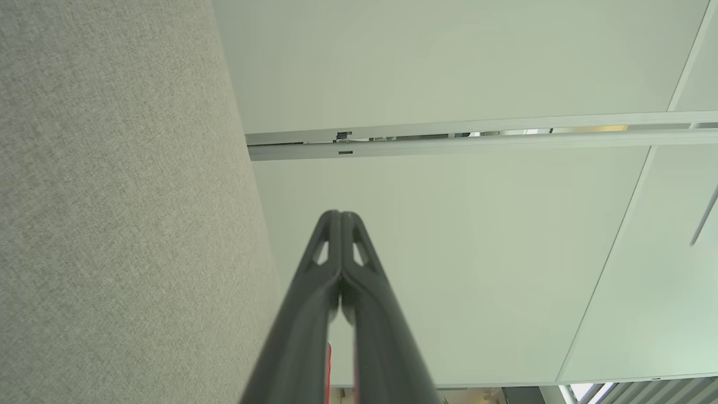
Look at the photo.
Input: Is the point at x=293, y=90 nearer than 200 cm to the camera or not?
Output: yep
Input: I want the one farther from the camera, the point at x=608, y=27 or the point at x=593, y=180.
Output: the point at x=593, y=180
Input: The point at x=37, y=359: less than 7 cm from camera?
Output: nope
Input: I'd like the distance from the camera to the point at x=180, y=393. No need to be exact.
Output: 24 cm
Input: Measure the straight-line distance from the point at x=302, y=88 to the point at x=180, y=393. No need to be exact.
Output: 66 cm
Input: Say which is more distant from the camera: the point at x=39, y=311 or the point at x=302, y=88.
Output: the point at x=302, y=88
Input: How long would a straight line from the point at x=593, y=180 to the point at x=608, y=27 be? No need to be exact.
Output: 36 cm
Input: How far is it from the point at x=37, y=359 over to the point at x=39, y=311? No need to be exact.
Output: 2 cm
